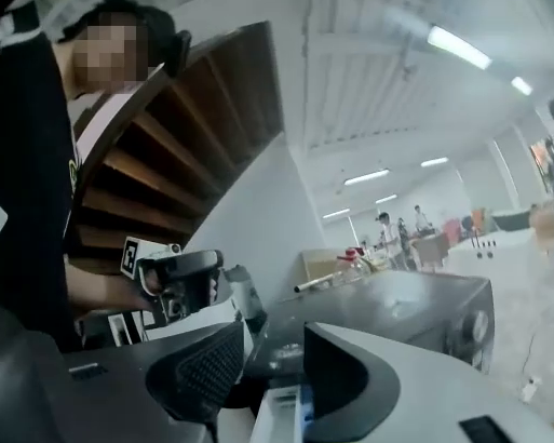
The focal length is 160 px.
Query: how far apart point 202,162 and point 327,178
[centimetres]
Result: Roughly 273.8 centimetres
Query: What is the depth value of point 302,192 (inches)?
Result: Roughly 71.5 inches
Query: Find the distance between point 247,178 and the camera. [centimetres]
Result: Roughly 181.2 centimetres
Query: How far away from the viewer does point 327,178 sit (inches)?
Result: Roughly 136.1 inches
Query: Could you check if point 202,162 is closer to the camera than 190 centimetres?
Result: Yes
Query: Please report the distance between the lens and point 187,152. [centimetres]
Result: Roughly 118.5 centimetres
